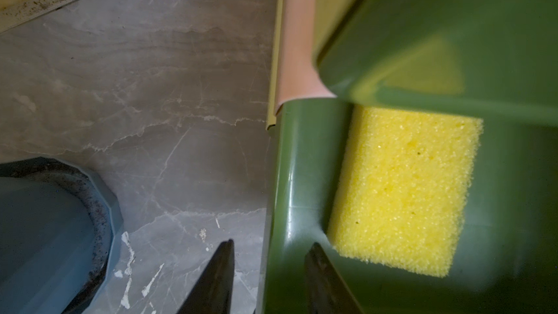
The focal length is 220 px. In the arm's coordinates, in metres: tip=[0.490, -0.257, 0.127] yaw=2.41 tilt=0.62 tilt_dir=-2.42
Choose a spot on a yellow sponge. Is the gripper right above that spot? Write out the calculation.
Yellow sponge: pixel (396, 220)
Where the gripper would land: (256, 205)
Error right in the image ≈ 0.076 m
Error up in the image ≈ 0.007 m (measured parallel to the ground, though from here the point appears below the landing spot)
Image right, in the arm's axes = (cos(yaw), sin(yaw)) = (cos(2.41), sin(2.41)) = (-0.744, 0.668)
Image up, in the arm's axes = (-sin(yaw), cos(yaw)) = (-0.668, -0.744)
Move = error right × image right + error up × image up = 0.076 × (-0.744, 0.668) + 0.007 × (-0.668, -0.744) = (-0.061, 0.046) m
Goal = tip + move = (0.490, -0.257) + (-0.061, 0.046) = (0.429, -0.211) m
Distance to move = √((-0.061)² + 0.046²) = 0.076 m
Lined up (within 0.02 m)? 0.076 ≥ 0.02, so no
